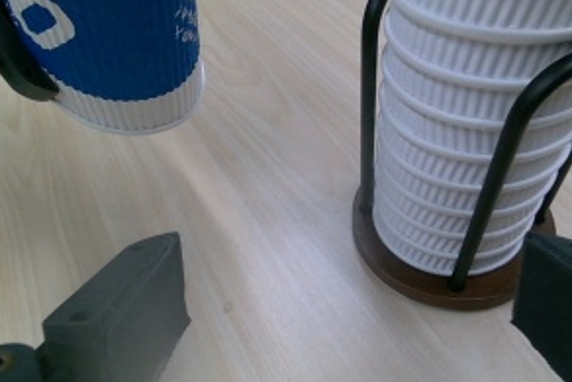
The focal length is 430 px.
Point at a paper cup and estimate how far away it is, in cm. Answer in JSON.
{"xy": [110, 42], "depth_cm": 14.4}
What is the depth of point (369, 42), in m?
0.16
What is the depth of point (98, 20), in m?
0.14
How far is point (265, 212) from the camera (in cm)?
26.1
